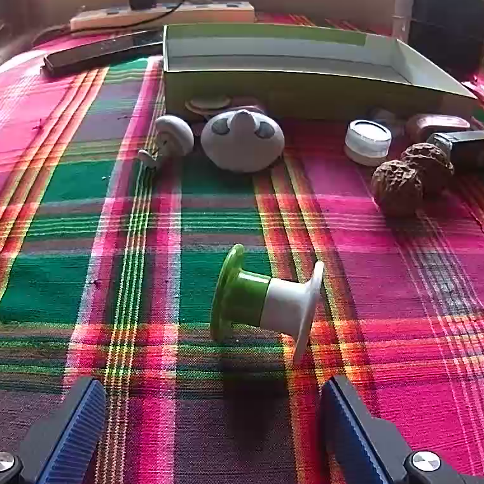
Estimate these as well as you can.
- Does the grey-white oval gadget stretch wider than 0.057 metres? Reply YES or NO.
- NO
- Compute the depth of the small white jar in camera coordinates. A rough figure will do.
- That's 0.20 metres.
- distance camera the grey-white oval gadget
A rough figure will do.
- It's 0.20 metres away.
